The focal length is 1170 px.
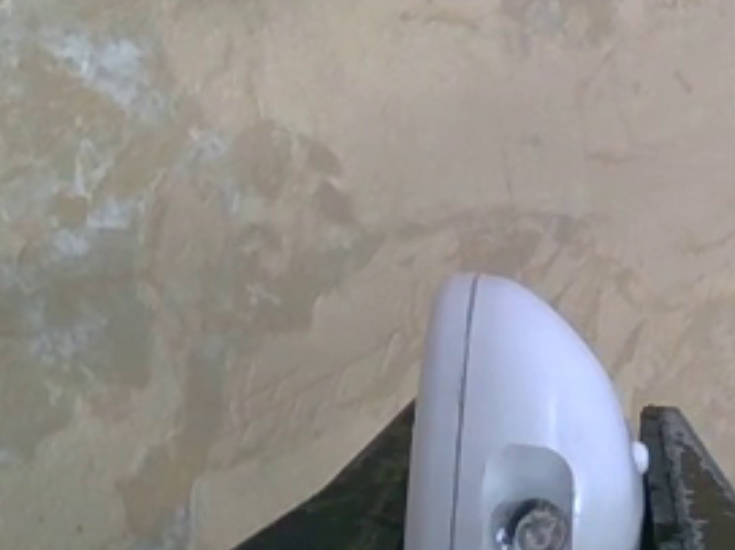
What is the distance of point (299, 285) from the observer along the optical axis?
0.292 meters

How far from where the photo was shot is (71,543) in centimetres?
24.7

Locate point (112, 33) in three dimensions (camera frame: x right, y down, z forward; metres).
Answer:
(-0.051, -0.051, 0.257)

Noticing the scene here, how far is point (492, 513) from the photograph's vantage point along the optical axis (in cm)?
9.3

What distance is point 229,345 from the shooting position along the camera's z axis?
0.906ft

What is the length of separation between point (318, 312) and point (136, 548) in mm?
70

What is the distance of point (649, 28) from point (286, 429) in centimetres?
22.4

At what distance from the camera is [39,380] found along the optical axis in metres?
0.243

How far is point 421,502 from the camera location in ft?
0.336

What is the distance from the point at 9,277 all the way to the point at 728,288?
1.008ft

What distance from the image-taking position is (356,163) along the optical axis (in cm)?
30.7

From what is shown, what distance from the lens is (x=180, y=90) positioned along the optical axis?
0.269 metres

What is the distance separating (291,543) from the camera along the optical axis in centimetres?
9.9

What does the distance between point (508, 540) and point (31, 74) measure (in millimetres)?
179

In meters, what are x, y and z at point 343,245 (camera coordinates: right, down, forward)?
(-0.005, -0.008, 0.303)

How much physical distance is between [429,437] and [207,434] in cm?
18.0

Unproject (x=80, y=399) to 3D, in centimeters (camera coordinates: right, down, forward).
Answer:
(-5.5, 2.5, 24.9)
